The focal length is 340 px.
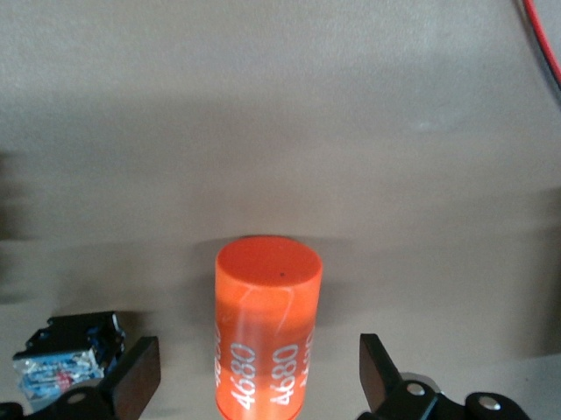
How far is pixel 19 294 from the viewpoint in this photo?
166 mm

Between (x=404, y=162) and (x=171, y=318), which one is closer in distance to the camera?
(x=404, y=162)

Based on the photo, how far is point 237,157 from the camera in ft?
0.494

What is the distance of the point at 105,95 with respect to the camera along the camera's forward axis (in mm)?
136

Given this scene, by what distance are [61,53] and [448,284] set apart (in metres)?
0.212

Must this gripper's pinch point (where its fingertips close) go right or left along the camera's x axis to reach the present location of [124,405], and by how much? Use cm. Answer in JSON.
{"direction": "left", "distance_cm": 4.4}

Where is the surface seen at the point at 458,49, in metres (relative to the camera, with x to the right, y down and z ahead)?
(0.074, -0.069, 0.142)

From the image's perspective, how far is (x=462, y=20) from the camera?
0.452 ft

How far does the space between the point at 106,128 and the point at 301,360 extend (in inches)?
5.06

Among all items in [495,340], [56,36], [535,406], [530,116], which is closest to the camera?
[56,36]

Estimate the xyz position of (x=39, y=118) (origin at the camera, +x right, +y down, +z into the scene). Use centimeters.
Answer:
(-9.9, -3.9, 13.7)

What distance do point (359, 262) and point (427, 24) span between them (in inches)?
4.40

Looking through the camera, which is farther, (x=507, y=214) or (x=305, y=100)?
(x=507, y=214)

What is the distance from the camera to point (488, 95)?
0.494ft

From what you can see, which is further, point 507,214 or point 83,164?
point 507,214

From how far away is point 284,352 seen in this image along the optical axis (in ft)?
0.453

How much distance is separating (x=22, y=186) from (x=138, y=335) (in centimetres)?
9.2

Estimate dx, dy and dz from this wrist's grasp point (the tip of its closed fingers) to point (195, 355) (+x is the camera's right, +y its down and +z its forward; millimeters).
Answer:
(-39, 18, 26)

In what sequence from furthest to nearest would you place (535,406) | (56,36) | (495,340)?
(535,406) → (495,340) → (56,36)

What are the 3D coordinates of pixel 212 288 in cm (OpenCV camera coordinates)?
(-3.7, 3.8, 17.5)

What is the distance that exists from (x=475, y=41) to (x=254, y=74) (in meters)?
0.094

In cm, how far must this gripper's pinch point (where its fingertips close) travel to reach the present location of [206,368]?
5.3

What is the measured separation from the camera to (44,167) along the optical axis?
144 mm

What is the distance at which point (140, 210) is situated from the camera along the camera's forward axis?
0.155 m

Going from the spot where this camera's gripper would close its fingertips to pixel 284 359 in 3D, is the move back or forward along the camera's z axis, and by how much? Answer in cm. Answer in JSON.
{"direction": "back", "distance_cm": 2.5}

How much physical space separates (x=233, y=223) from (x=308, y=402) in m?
0.131

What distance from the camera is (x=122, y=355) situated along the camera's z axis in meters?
0.180
